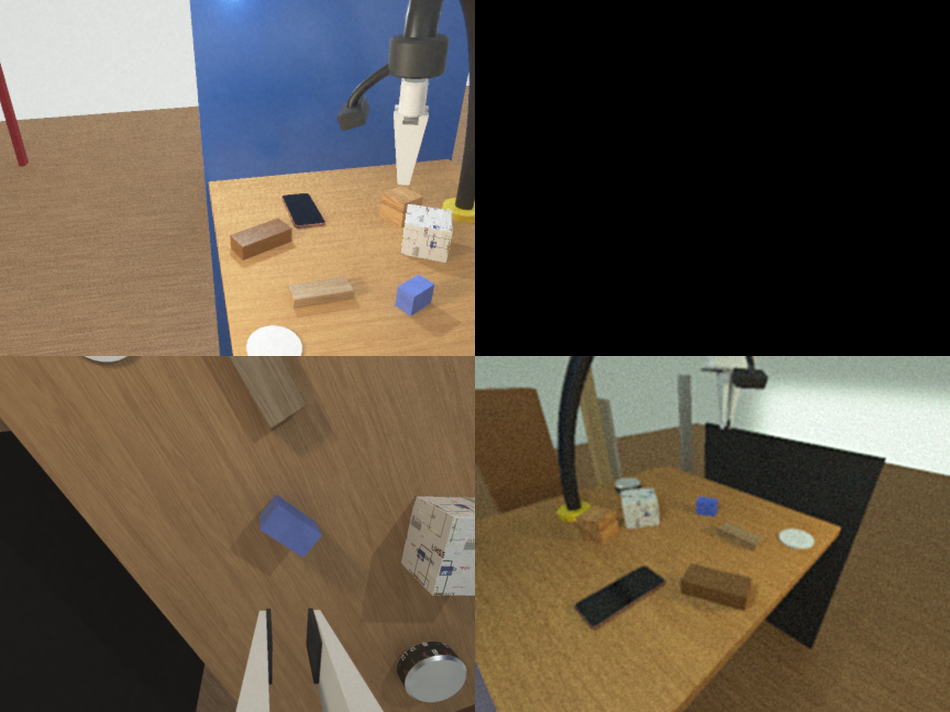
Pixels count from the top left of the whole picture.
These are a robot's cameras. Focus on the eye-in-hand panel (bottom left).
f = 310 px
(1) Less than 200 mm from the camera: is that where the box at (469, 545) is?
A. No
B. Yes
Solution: A
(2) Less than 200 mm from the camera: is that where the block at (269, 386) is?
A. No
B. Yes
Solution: A
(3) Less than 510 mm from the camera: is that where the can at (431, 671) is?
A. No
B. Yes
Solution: B
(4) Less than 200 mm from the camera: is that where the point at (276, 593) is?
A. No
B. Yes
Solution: A
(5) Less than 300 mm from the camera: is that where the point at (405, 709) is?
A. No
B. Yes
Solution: A
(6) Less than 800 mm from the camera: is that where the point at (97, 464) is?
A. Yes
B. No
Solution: A
